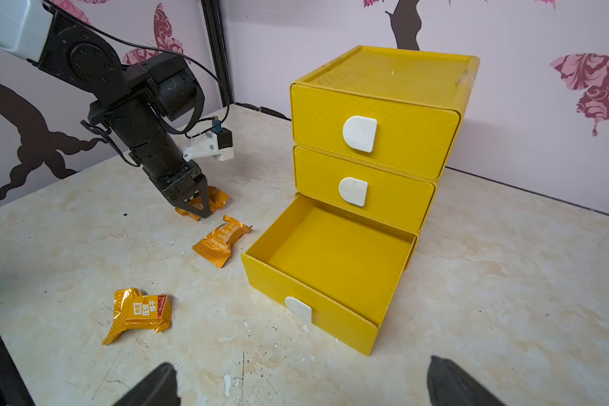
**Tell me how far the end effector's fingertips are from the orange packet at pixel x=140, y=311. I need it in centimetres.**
approx. 32.1 cm

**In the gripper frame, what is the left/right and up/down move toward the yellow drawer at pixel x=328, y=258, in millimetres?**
right 34 mm and down 140 mm

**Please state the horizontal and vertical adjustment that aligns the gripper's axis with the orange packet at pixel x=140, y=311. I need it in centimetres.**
left 21.1 cm and down 15.2 cm

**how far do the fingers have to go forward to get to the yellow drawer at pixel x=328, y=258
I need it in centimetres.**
approx. 28.9 cm

